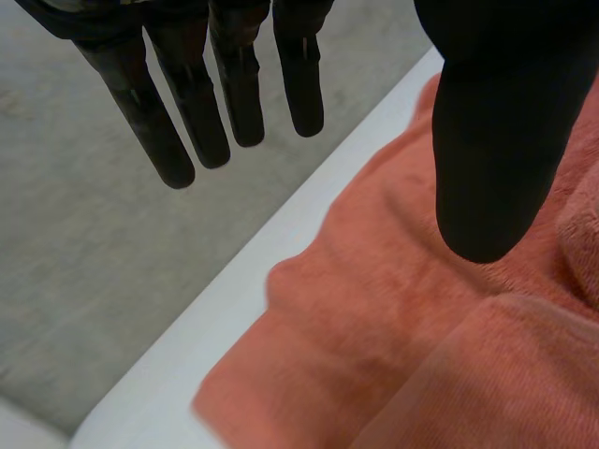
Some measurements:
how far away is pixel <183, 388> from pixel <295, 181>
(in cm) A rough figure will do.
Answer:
44 centimetres
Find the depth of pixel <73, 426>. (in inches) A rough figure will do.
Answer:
23 inches
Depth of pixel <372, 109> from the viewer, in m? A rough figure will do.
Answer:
0.81 metres
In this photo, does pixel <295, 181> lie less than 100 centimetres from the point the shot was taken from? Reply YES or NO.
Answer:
YES
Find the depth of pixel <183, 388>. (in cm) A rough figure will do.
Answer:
42 centimetres
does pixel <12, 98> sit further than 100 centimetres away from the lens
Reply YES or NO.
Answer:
NO
